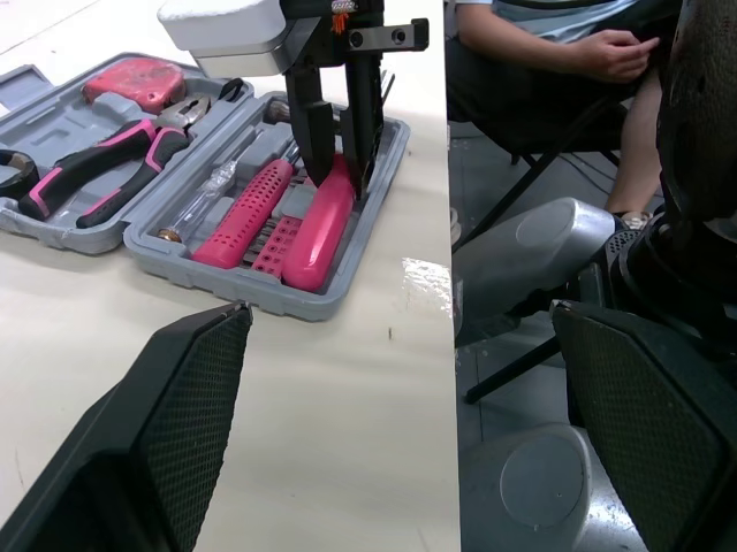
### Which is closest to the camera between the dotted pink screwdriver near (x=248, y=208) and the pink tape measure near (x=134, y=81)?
dotted pink screwdriver

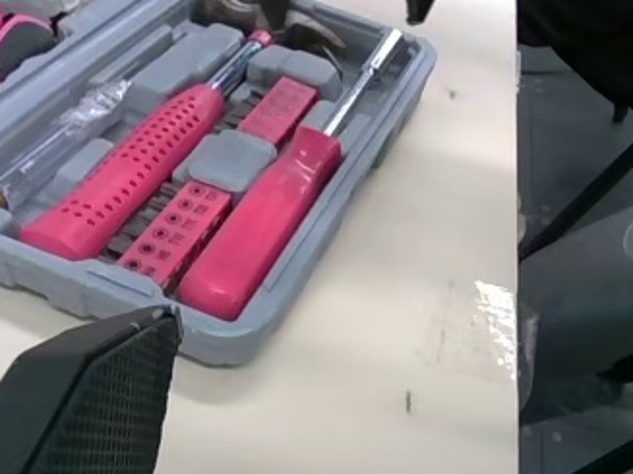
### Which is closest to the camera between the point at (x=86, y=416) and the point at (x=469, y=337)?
point at (x=86, y=416)

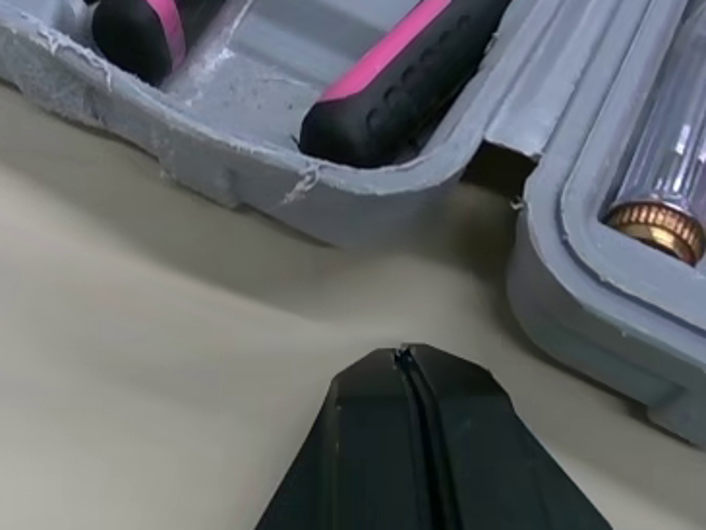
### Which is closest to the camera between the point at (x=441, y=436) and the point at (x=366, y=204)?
point at (x=441, y=436)

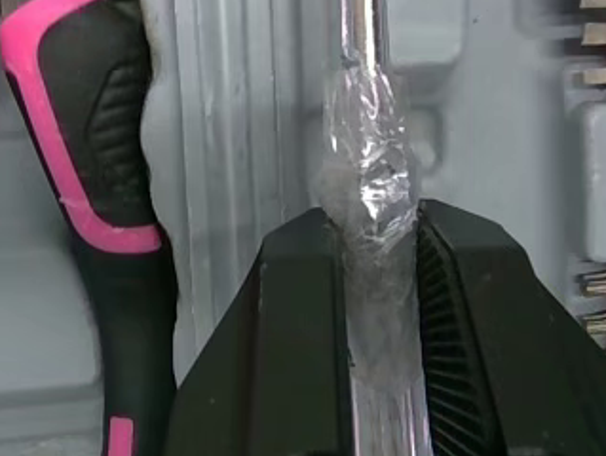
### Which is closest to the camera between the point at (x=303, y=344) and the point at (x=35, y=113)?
point at (x=303, y=344)

